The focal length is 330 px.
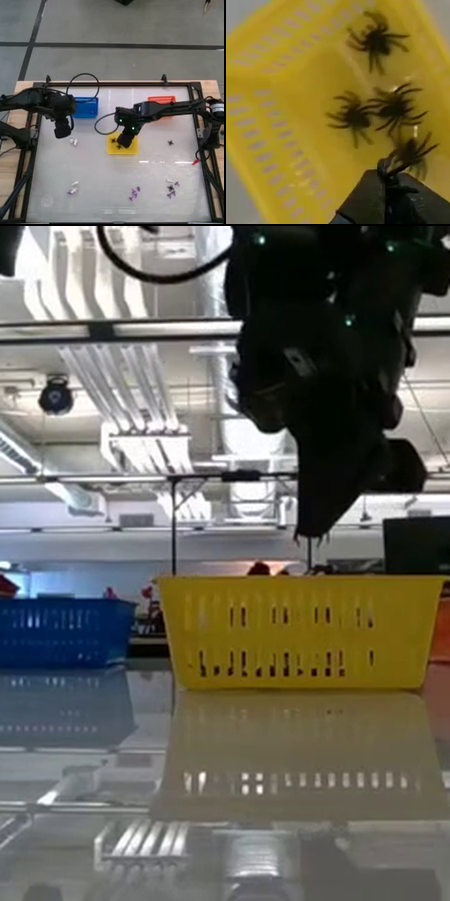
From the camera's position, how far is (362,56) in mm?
191

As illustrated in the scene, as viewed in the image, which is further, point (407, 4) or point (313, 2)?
point (313, 2)

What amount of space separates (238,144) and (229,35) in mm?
53

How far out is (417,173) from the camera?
187 mm

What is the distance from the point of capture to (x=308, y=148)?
0.206 metres

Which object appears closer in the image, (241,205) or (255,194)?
(255,194)

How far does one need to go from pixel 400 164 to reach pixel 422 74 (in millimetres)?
53

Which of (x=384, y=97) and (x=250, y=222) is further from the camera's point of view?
(x=250, y=222)

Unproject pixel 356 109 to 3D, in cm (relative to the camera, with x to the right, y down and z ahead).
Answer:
(1.1, -0.1, 19.6)

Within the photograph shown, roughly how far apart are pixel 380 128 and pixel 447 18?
7.1 cm

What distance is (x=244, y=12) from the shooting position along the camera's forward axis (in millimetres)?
220

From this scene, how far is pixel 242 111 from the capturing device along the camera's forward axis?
0.598 feet

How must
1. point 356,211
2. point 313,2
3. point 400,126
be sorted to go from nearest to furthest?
point 356,211 → point 313,2 → point 400,126

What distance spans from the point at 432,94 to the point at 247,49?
3.89 inches

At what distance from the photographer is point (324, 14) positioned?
0.557 feet

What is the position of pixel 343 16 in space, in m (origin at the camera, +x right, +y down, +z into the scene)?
(0.003, -0.050, 0.178)

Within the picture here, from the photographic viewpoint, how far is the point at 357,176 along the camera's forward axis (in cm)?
20.0

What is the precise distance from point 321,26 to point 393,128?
0.226 ft

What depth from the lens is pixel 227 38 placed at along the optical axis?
16.2 centimetres

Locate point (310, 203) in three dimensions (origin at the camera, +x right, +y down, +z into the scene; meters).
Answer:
(-0.016, 0.054, 0.193)

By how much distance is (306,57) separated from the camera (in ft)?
0.647

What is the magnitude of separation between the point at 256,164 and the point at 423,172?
0.092m

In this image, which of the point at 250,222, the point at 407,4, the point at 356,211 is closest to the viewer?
the point at 356,211
